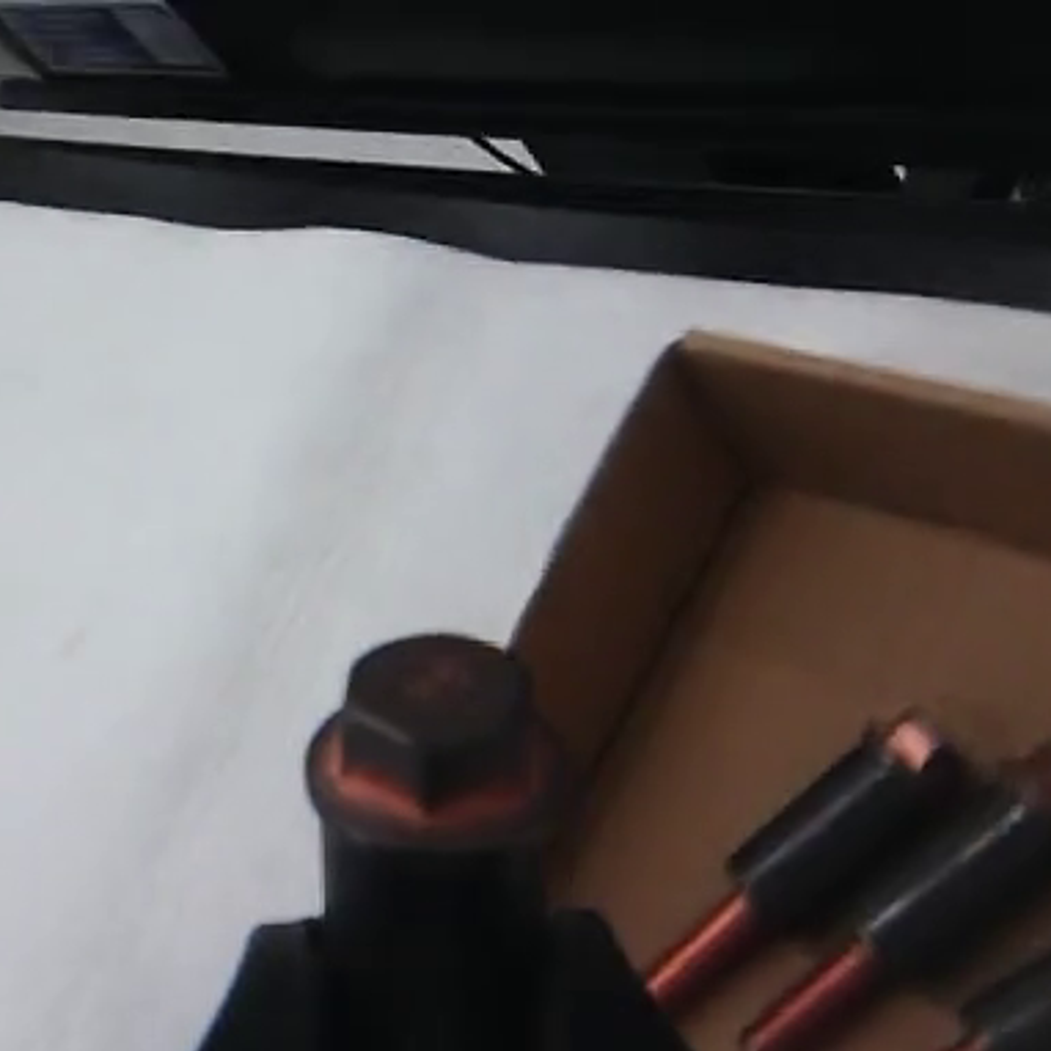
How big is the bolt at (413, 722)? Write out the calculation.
True size ≈ 1.4 cm
Edge pixels: (339, 722), (532, 722)
Size in pixels = 532 - 339 = 193 px
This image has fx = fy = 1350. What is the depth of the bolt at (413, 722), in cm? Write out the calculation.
Depth = focal length × true size / size in pixels = 1350 × 1.4 / 193 = 9.8 cm
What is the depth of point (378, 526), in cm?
35.4
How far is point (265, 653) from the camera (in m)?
0.356
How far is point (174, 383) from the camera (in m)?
0.423
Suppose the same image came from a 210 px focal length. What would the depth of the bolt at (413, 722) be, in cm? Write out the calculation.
Depth = focal length × true size / size in pixels = 210 × 1.4 / 193 = 1.5 cm
